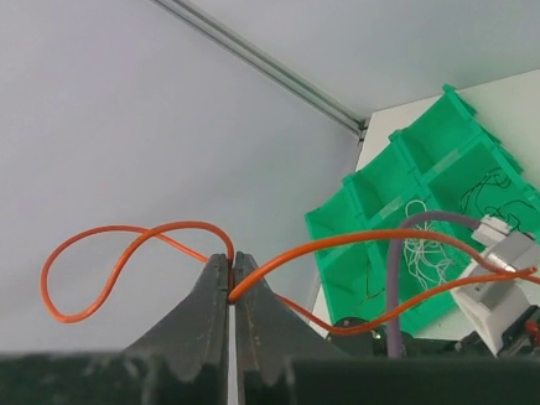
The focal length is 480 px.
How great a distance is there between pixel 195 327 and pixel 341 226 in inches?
36.61

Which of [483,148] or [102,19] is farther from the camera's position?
[102,19]

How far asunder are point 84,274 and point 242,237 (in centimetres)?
31.6

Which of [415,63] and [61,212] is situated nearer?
[61,212]

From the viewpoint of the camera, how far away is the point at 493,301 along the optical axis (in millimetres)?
334

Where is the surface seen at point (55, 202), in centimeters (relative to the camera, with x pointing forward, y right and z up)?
(78.3, -35.9, 0.0)

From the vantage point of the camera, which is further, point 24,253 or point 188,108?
point 188,108

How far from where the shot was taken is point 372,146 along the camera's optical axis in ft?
3.42

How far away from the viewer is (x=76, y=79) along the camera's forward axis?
81.1 centimetres

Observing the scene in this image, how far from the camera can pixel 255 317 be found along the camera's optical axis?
9.4 centimetres

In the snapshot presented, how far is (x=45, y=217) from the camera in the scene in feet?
2.54

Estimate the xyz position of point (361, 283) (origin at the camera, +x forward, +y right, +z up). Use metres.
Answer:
(0.899, 0.165, -0.148)

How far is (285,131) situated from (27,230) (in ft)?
1.81

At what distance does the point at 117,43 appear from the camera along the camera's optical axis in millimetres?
853

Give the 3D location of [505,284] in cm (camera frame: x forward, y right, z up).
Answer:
(33.6, 15.9, -5.5)

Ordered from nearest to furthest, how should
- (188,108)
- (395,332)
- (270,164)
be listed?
(395,332), (188,108), (270,164)

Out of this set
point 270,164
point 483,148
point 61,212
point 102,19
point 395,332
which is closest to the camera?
point 395,332

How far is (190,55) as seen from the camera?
931mm

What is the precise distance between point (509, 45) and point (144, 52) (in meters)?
0.61

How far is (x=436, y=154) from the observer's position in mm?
886

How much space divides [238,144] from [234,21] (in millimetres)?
236

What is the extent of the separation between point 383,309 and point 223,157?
413 mm

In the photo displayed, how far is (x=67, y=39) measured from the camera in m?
0.81
